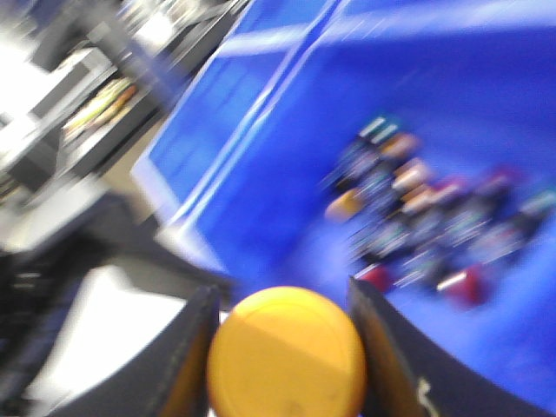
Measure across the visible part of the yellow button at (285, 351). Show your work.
Physical size ≈ 3.5 cm
Edge pixels: (209, 351), (362, 351)
Size in pixels = 362 - 209 = 153 px
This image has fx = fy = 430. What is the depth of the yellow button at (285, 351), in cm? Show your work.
Distance = focal length · physical size / size in pixels = 430 · 3.5 / 153 = 9.8 cm
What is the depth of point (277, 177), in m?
0.613
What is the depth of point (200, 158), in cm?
97.3
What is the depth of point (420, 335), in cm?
8.5
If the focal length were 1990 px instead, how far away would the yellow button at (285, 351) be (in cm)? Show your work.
Distance = focal length · physical size / size in pixels = 1990 · 3.5 / 153 = 45.5 cm
